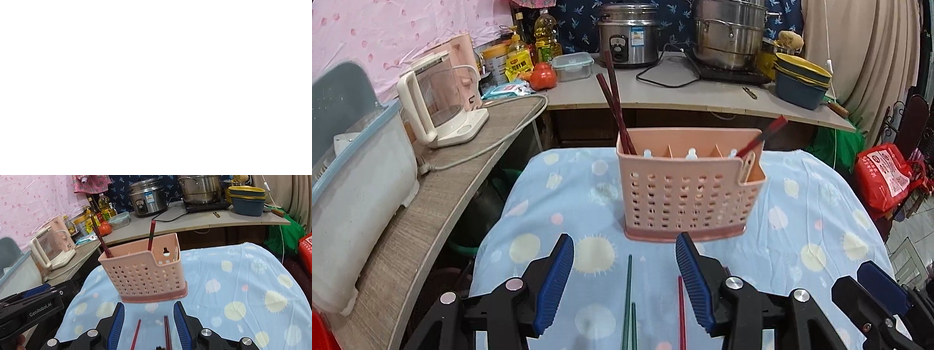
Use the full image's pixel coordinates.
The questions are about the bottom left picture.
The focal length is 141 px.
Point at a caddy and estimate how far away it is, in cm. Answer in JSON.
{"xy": [146, 273], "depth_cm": 31.3}
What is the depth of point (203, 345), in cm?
6.9
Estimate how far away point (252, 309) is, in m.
0.239
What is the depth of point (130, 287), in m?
0.350
